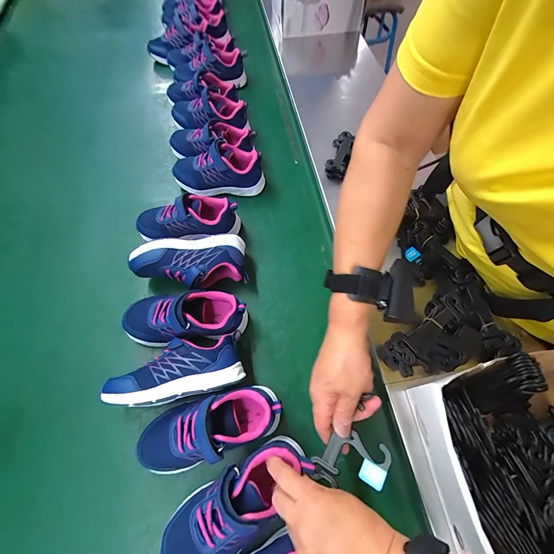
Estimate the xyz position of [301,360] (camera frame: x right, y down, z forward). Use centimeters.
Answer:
(3.5, 12.2, 40.7)

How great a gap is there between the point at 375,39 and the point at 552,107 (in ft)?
5.62

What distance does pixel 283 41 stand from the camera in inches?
30.70

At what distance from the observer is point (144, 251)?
1.314 ft

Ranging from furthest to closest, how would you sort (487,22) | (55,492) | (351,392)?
(55,492) → (351,392) → (487,22)

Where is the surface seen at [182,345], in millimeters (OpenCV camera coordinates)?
(-119, 87, 355)

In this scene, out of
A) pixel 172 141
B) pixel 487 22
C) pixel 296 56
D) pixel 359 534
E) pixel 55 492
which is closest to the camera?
pixel 487 22

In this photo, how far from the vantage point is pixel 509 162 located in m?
0.19

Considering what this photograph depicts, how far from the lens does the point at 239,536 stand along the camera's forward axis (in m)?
0.28

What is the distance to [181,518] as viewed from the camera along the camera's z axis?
11.56 inches

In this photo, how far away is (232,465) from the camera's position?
0.962 feet

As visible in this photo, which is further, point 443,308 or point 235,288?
point 235,288

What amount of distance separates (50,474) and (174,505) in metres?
0.15

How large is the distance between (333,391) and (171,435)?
19.3 cm

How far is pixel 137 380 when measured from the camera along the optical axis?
0.33 metres

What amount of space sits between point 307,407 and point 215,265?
0.23m

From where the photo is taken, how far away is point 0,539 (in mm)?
315

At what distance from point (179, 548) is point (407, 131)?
0.47 metres

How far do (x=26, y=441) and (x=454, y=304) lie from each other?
569mm

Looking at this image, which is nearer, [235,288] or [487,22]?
[487,22]

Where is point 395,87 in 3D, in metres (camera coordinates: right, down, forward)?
(0.108, -0.173, 0.256)

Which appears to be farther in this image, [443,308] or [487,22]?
[443,308]

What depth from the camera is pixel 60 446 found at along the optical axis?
0.35m
